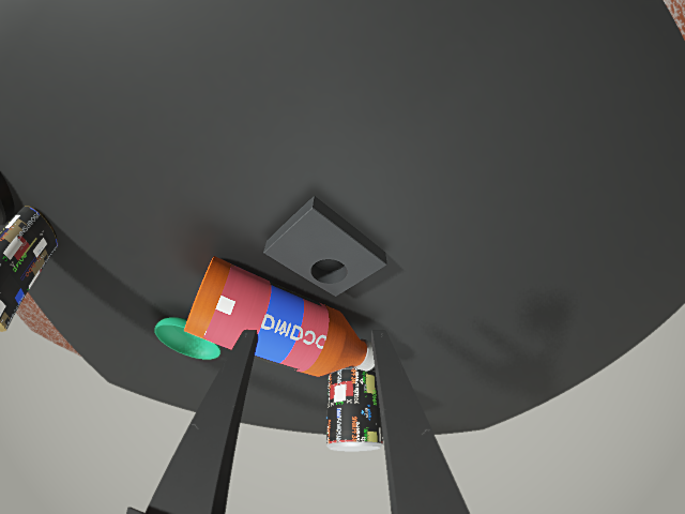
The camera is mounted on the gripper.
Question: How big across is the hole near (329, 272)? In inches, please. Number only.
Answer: 1.1

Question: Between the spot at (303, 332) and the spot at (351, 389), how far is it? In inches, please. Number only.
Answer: 7.0

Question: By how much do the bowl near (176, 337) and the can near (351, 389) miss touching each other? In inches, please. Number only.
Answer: 6.0

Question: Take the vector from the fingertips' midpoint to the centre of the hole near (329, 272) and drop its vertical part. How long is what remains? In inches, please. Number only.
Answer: 2.0

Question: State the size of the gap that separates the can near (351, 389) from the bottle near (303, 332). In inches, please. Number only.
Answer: 3.3

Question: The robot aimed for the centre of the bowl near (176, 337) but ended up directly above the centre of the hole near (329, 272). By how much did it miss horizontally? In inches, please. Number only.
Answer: 8.3

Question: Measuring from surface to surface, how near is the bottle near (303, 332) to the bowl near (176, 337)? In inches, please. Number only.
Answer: 2.4

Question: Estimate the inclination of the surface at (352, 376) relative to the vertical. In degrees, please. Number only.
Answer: 0

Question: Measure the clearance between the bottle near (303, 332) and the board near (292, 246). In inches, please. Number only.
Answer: 0.6

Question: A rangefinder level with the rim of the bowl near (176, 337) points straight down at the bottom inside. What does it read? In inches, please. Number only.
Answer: 0.7

